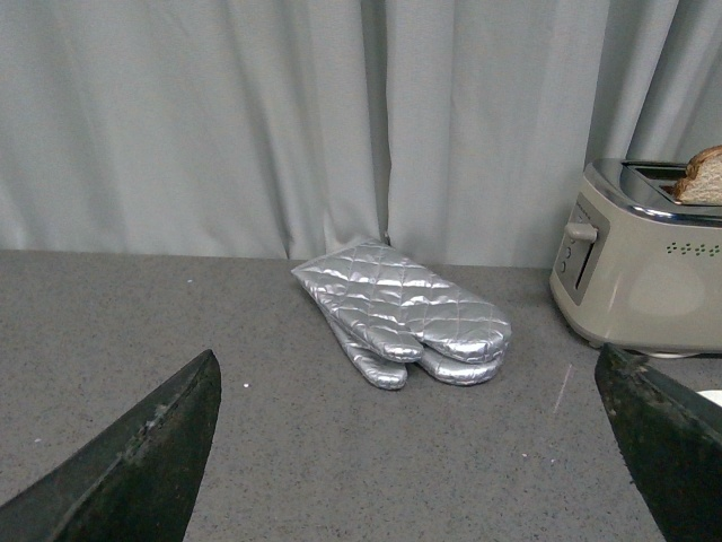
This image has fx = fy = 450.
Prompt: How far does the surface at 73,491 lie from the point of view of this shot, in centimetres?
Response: 6.1 cm from the camera.

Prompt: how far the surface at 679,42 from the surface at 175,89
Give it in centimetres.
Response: I get 61.0 cm.

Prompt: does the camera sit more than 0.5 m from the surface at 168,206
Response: Yes.

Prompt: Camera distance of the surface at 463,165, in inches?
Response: Depth: 24.0 in.

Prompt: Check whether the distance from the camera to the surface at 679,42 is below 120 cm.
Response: Yes.

